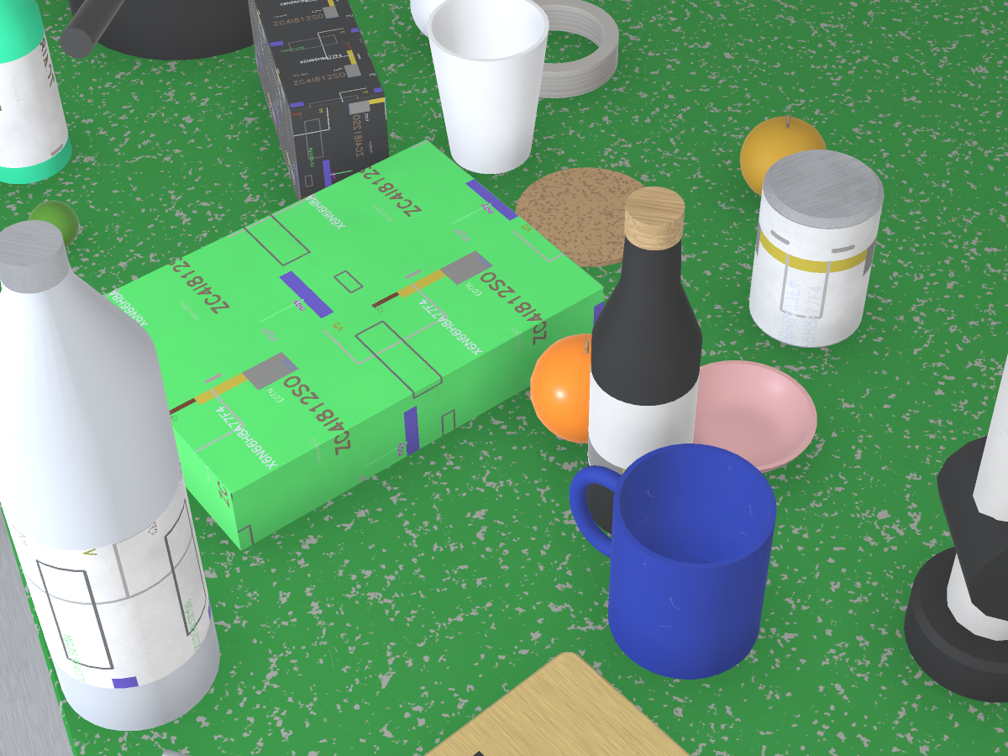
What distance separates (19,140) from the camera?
1.27 m

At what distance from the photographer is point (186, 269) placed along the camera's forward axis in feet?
3.77

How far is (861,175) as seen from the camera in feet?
3.67

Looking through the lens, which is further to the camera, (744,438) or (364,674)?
(744,438)

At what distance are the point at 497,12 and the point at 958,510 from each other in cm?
53.0

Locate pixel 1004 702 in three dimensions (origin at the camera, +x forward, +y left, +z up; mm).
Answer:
(974, -269, -175)

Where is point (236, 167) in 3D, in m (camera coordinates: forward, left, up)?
(1.303, 0.193, 0.152)

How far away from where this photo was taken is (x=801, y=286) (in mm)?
1127

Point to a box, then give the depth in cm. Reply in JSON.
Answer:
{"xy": [349, 334], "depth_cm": 110.7}

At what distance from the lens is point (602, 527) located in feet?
3.50

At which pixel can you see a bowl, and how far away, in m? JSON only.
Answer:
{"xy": [753, 412], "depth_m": 1.124}

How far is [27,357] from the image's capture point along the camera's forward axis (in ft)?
2.60

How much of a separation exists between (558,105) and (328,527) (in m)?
0.43

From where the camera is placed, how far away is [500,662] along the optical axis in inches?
39.40

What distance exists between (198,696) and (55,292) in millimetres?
289

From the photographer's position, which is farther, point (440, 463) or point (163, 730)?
point (440, 463)

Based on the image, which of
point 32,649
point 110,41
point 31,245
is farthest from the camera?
point 32,649

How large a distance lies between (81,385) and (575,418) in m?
0.36

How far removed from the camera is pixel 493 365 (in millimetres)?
1109
